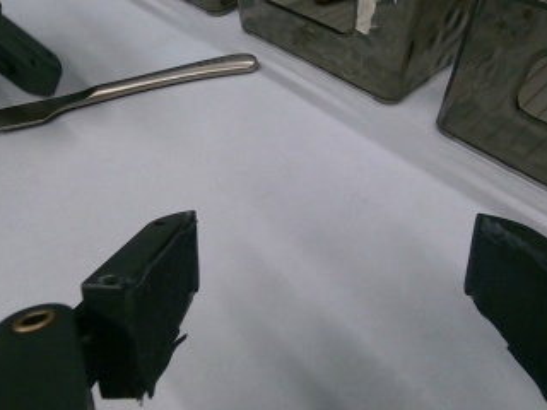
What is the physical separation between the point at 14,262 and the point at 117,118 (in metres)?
0.101

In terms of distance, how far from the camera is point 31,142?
225 millimetres

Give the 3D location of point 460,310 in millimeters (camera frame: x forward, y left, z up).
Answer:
(137, -71, -40)

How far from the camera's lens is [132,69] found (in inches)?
10.60

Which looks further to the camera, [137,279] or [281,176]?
[281,176]

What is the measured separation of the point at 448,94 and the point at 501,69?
0.098 ft

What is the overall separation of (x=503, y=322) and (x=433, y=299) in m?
0.061

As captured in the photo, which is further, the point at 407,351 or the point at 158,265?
the point at 407,351

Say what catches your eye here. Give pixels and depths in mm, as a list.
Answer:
- knife (147, 81): 248 mm

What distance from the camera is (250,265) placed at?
159mm

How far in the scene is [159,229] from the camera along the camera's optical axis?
3.38 inches

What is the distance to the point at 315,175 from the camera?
0.617ft

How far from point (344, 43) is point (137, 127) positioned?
0.435 feet

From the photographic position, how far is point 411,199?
0.173 meters

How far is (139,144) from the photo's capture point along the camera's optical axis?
8.48 inches

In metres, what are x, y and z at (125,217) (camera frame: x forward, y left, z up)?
(0.182, 0.070, -0.006)

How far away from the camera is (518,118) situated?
0.163 metres

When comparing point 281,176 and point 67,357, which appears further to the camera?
point 281,176
